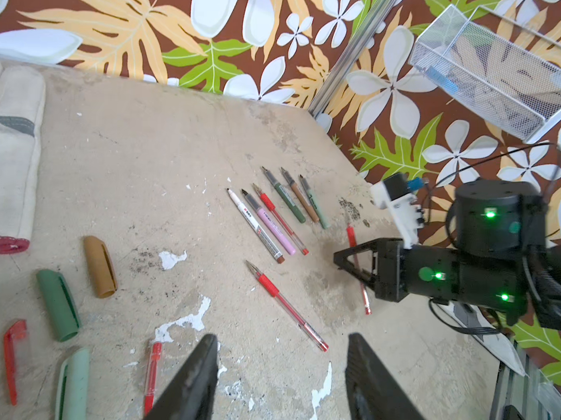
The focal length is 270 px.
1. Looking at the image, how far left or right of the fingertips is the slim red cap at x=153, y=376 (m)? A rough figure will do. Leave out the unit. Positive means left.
+0.11
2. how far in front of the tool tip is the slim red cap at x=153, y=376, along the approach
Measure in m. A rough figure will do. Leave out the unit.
0.07
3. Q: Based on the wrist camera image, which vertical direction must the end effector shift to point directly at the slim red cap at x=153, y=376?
down
